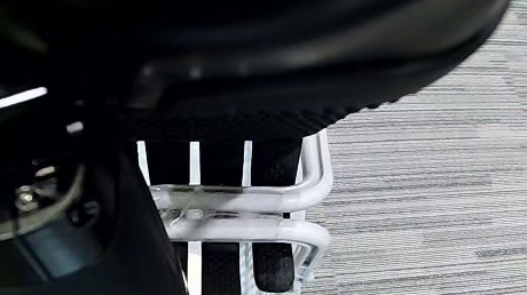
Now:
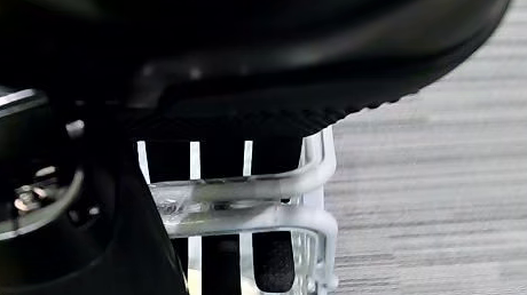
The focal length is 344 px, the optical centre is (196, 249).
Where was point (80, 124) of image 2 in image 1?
on the gripper
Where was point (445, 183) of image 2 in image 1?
[378, 151]
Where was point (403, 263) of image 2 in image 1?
[334, 231]
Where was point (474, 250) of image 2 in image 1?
[401, 219]
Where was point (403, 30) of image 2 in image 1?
on the gripper
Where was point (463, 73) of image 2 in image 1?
hidden
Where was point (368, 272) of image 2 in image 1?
hidden
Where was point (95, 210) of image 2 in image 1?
on the gripper
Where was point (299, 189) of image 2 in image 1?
moved
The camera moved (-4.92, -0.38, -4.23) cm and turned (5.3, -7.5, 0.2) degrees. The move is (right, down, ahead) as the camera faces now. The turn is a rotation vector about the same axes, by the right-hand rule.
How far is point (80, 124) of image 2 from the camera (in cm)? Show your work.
Match in image 1: it moves with the camera, so can't triangulate
Depth by eye ≈ 5.3 cm
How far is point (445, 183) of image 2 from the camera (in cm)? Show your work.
Match in image 1: (378, 151)
Lens distortion: small
Without the rotation = (378, 151) rotated by (-5.3, 7.5, -0.2) degrees = (435, 177)
Shift in x = 435 − 445 = -10 px
Pixels from centre = 435 − 196 = 239 px
Depth = (focal length × move right − pixels from centre × move ahead) / shift = (344 × (-4.92) − 239 × (-4.23)) / (-10) = (-1692.48 − (-1010.97)) / (-10) = -681.51 / (-10) = 68.2 cm
